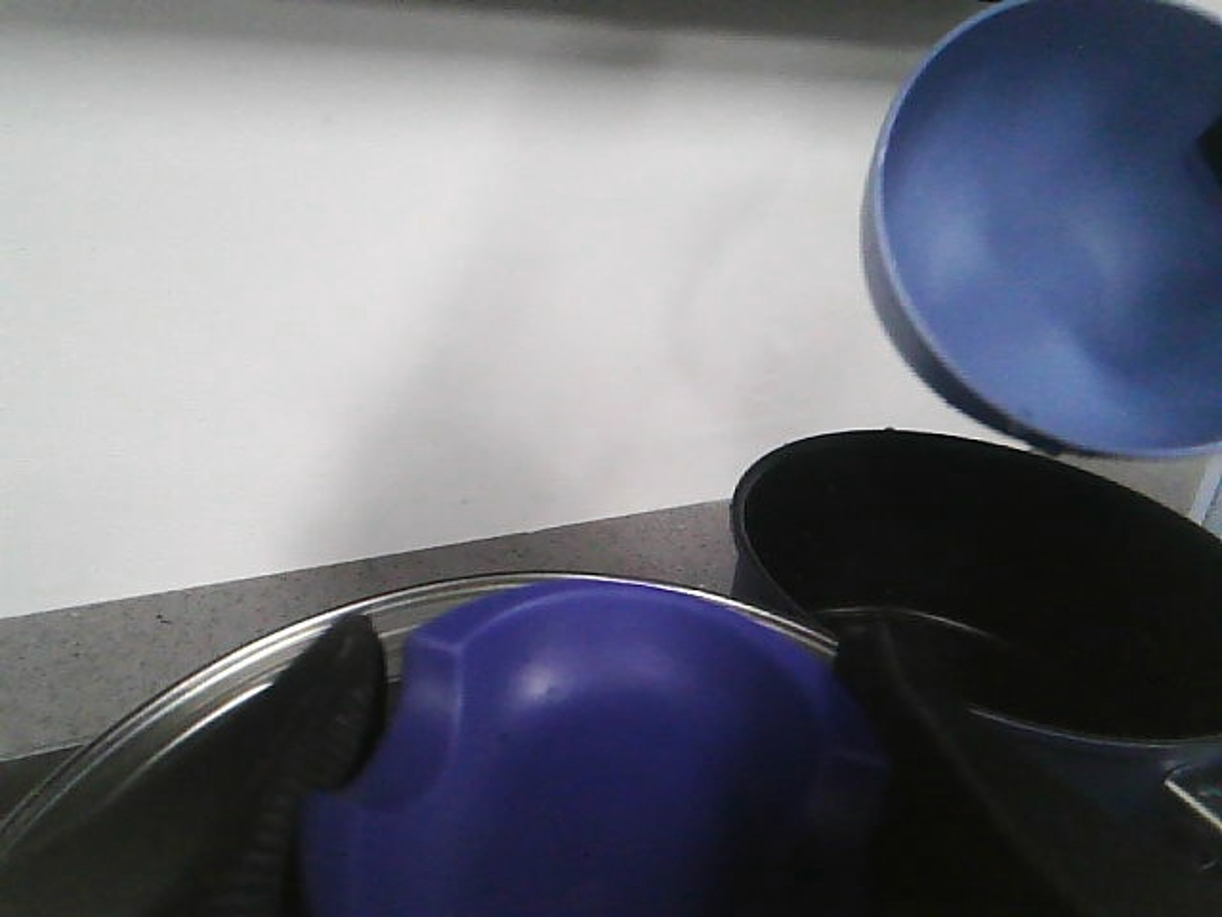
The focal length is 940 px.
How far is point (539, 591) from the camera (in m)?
0.10
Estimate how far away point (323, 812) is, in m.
0.08
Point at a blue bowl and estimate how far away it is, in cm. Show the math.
Location: (617, 749)
Endpoints: (377, 749), (877, 749)
Size in the image = 877 − 377 = 500 px
Actual size ≈ 4.8 cm
Depth = focal length × actual size ÷ size in the image = 940 × 4.8 ÷ 500 = 9.0 cm
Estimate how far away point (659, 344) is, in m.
0.54
